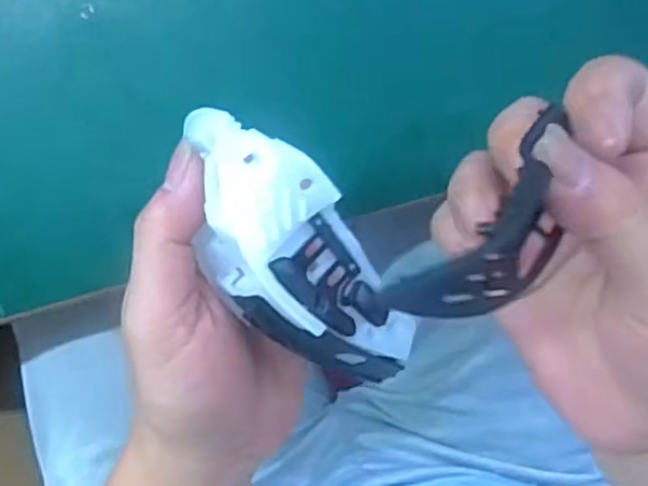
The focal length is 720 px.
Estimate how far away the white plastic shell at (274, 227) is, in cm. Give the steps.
Edge pixels: (191, 112), (403, 363)
Physical size ≈ 11.0 cm
Size in the image = √((403 − 191)² + (363 − 112)²) = 329 px
Distance from the camera = focal length × physical size / size in the image = 720 × 11.0 / 329 = 24.1 cm
